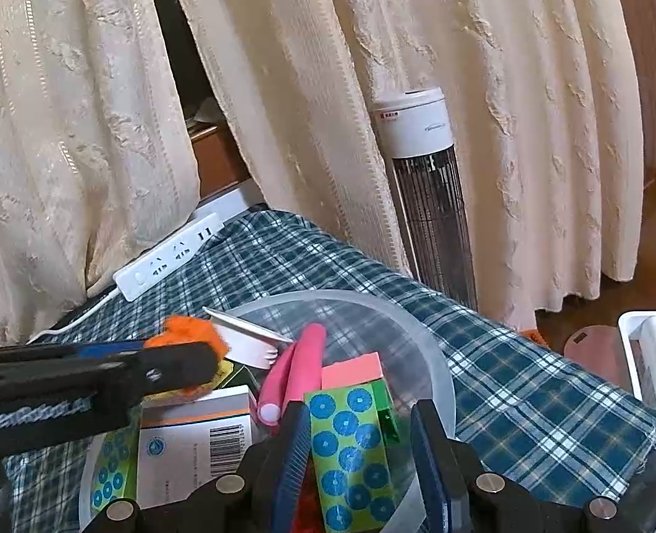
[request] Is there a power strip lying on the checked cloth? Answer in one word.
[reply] Yes
[request] the depth at pixel (378, 99)? Answer in a sentence.
[reply] Relative to the camera, pixel (378, 99) sits at a depth of 0.560 metres.
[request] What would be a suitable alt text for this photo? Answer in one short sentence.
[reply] Black grippers reach toward a clear round tub of assorted items on a plaid cloth.
[request] Distance of the dotted block at (351, 458) from the lens? Answer in a sentence.
[reply] The dotted block at (351, 458) lies at roughly 0.133 metres from the camera.
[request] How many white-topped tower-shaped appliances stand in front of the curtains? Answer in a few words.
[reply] Just one.
[request] Distance of pixel (378, 99) relative to the dotted block at (351, 458)? Answer in a sentence.
[reply] The direct distance between the dotted block at (351, 458) and pixel (378, 99) works out to 0.551 metres.
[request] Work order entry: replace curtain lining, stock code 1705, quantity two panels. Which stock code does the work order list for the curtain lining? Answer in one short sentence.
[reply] The stock code listed for the curtain lining is 1705.
[request] Please give distance of pixel (488, 326) from pixel (655, 360). Answer in a sentence.
[reply] Between pixel (488, 326) and pixel (655, 360), the distance is 0.243 metres.
